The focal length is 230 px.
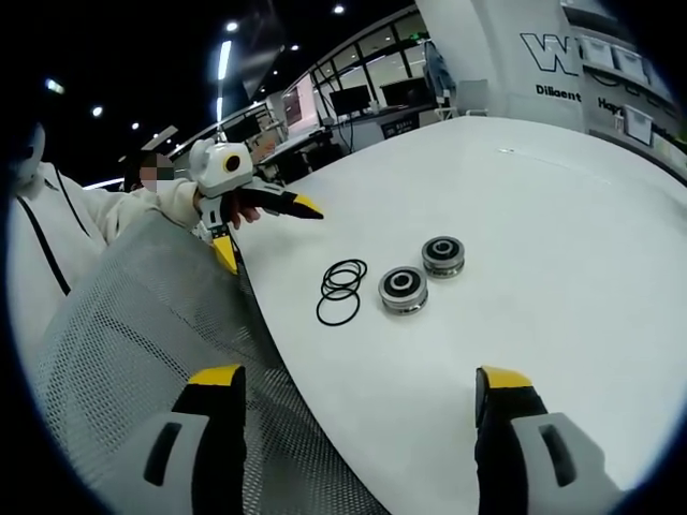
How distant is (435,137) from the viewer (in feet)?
2.012

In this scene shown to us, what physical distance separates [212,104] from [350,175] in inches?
205.19

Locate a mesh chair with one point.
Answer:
(140,343)

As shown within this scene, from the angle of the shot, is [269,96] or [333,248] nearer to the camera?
[333,248]

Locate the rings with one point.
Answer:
(341, 288)

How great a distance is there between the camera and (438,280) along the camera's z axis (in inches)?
7.89

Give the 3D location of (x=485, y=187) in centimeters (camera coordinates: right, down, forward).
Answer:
(20.6, -12.0, 30.0)

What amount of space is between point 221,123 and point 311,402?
6.040m

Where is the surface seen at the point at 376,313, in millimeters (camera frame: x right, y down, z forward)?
(19, 44, 195)

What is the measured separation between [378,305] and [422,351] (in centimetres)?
6.2

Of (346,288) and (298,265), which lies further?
(298,265)

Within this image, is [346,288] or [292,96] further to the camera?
[292,96]

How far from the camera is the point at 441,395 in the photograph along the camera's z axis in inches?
4.86

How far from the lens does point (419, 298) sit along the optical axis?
17.4cm

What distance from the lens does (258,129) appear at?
3.027 meters

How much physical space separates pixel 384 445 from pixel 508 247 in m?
0.214

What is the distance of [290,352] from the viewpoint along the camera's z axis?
0.622ft

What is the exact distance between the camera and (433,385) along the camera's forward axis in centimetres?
13.1

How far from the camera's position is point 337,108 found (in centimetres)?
227.9

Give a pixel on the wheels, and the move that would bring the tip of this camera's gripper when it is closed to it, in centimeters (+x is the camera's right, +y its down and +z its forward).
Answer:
(403,289), offset (3.5, -4.1, 5.4)
